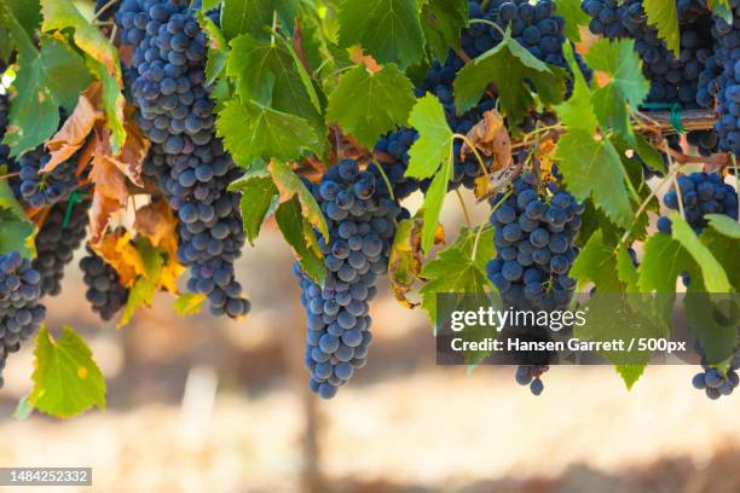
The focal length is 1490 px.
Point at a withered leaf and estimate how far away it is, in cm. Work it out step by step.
Position in the image: (490, 139)
Endpoints: (480, 121), (504, 167)
Apparent size = √((504 - 480)² + (167 - 121)²) = 52 px
True size ≈ 4.2 cm
Depth = focal length × true size / apparent size = 1490 × 4.2 / 52 = 120.3 cm
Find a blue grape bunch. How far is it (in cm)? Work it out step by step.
Position in the image: (347, 273)
Endpoints: (328, 396), (357, 164)
Apparent size = √((357 - 328)² + (396 - 164)²) = 234 px
True size ≈ 19.4 cm
Depth = focal length × true size / apparent size = 1490 × 19.4 / 234 = 123.5 cm
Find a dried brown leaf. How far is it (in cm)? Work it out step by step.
Position in the image: (409, 257)
Endpoints: (398, 301), (418, 218)
Apparent size = √((418 - 398)² + (301 - 218)²) = 85 px
True size ≈ 7.1 cm
Depth = focal length × true size / apparent size = 1490 × 7.1 / 85 = 124.5 cm
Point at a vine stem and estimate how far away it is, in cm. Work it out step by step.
Position in the image: (647, 202)
Endpoints: (619, 242), (674, 169)
Apparent size = √((674 - 619)² + (242 - 169)²) = 91 px
True size ≈ 6.7 cm
Depth = focal length × true size / apparent size = 1490 × 6.7 / 91 = 109.7 cm
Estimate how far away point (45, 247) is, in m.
1.455
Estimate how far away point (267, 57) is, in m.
1.202
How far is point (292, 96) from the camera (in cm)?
122.9
